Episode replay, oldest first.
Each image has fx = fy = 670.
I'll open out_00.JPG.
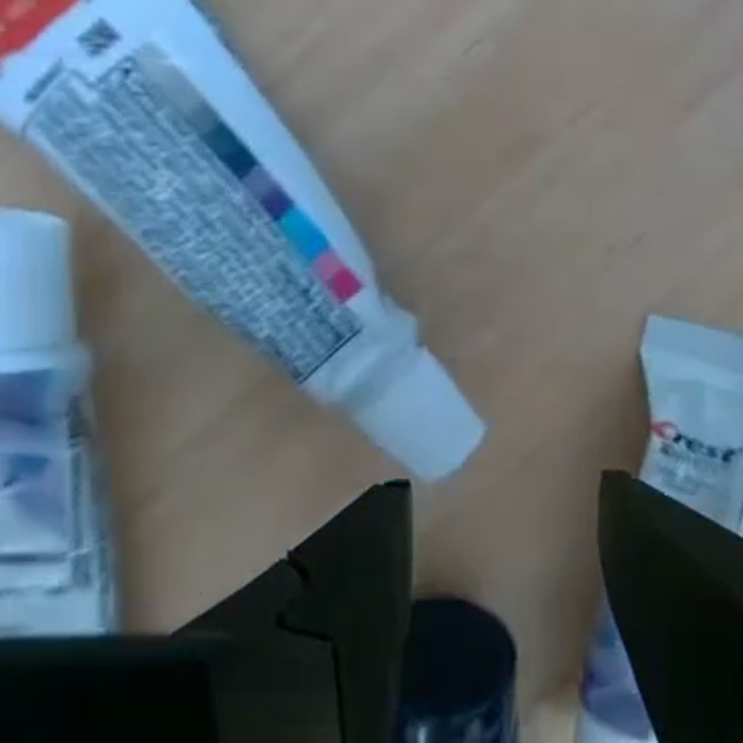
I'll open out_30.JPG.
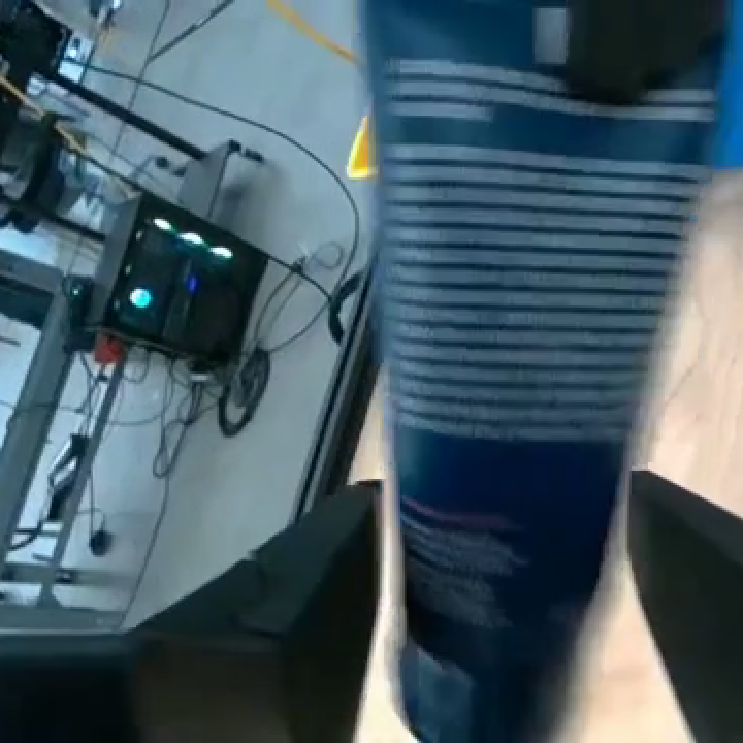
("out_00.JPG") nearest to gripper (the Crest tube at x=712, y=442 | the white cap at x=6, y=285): The Crest tube.
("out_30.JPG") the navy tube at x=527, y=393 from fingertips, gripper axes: 0 millimeters to the right / 27 millimeters up / 23 millimeters back.
